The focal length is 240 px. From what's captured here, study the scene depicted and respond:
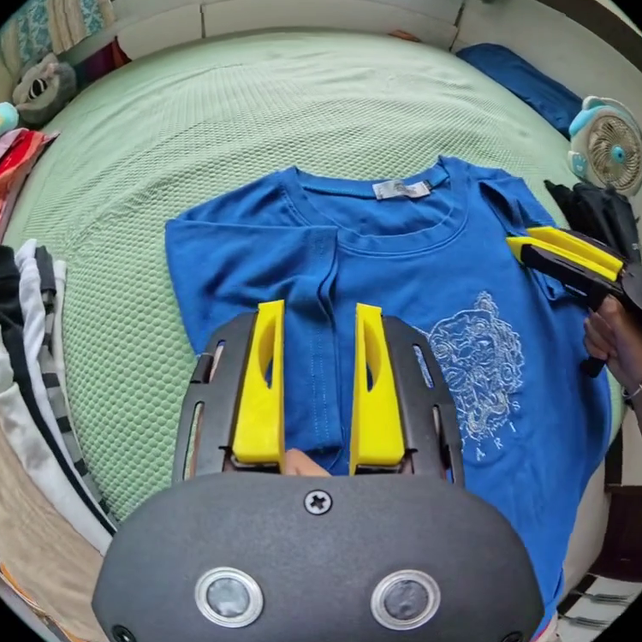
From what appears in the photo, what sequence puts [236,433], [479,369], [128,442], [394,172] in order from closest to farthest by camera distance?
[236,433] < [128,442] < [479,369] < [394,172]

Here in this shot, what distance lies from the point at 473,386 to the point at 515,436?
0.07 meters

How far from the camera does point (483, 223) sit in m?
0.22

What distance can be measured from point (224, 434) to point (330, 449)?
109 millimetres

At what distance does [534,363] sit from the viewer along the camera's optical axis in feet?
0.60

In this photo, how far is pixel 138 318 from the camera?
0.532ft

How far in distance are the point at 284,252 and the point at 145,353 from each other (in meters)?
0.14

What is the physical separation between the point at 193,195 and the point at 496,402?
0.34m

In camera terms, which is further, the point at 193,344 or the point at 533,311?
the point at 533,311

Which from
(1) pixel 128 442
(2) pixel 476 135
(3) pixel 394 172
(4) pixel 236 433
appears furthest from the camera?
(2) pixel 476 135

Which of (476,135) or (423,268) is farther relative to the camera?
(476,135)

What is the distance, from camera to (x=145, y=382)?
0.492 feet

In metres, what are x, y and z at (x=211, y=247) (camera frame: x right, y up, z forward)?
(-0.091, 0.060, 0.181)

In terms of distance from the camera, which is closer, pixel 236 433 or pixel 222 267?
pixel 236 433

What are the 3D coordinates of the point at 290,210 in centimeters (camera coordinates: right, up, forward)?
(-2.7, 9.8, 20.0)

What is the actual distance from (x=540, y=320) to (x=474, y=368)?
115 millimetres

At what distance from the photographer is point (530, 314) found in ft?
0.64

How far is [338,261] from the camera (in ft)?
0.63

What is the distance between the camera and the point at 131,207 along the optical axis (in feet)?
0.62

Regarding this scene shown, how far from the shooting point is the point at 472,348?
183mm

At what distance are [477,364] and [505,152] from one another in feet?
1.33

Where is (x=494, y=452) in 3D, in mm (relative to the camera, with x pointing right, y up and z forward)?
(150, -115, 158)

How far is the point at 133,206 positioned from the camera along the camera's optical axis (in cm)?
19.0
